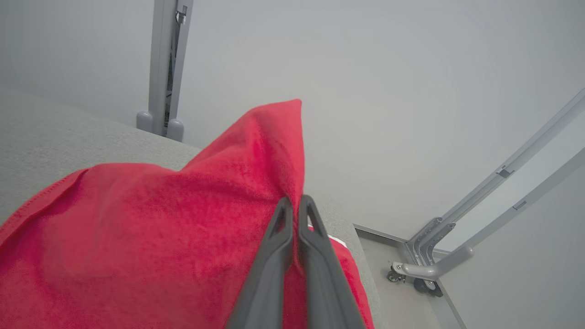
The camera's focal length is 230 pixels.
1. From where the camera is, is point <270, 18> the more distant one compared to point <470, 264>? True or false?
false
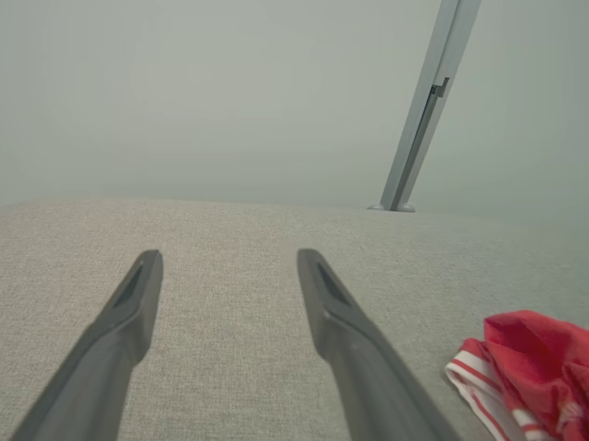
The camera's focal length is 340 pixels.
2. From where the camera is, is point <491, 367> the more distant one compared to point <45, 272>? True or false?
false
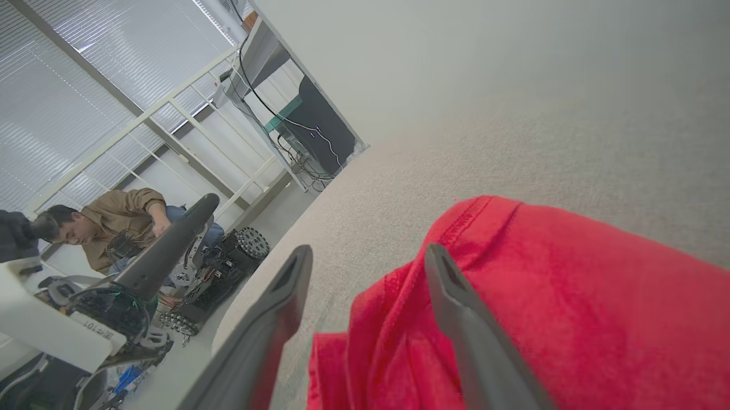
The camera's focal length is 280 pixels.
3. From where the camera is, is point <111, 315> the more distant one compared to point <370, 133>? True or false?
false
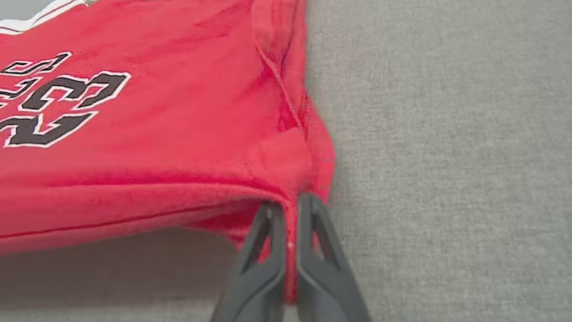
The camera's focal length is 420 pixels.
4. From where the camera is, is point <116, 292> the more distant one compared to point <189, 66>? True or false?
false
